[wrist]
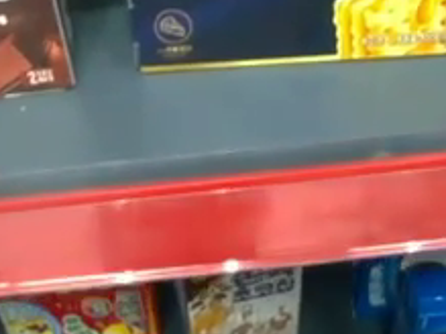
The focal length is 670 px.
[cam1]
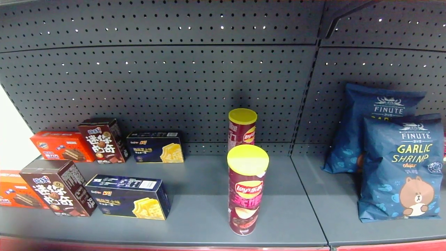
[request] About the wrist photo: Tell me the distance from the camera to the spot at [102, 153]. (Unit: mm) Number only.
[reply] 271
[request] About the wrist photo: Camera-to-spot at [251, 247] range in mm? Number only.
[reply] 272
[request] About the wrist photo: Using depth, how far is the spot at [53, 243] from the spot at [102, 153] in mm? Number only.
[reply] 41
